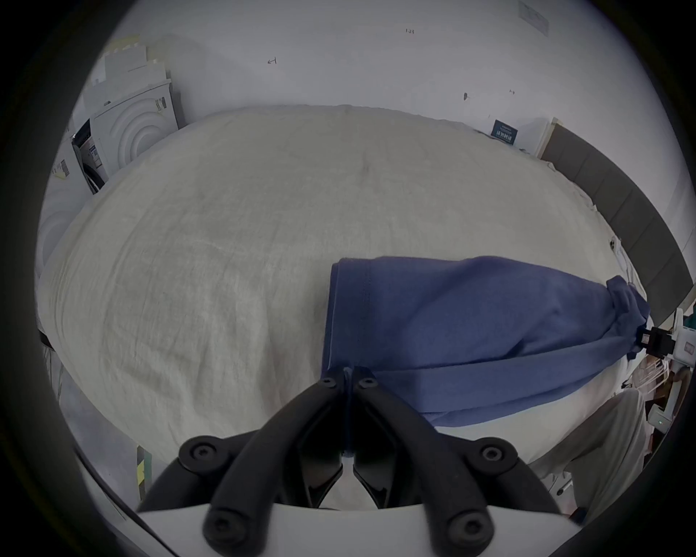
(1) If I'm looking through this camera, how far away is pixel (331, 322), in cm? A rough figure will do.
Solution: 13cm
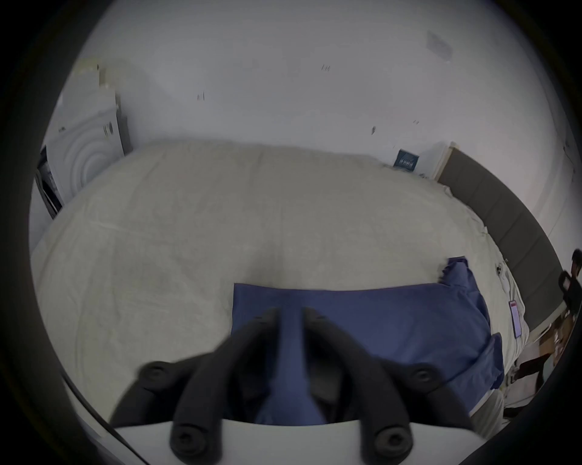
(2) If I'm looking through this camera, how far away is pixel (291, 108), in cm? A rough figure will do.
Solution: 74cm
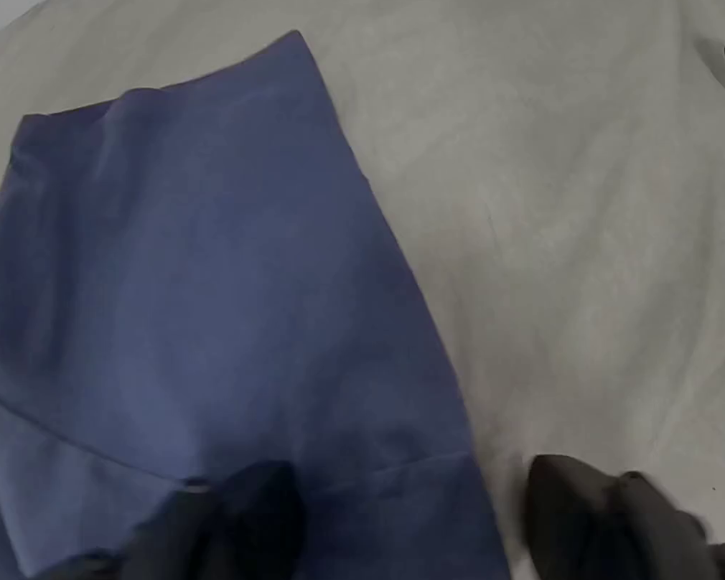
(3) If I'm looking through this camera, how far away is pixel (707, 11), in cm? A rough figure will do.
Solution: 20cm
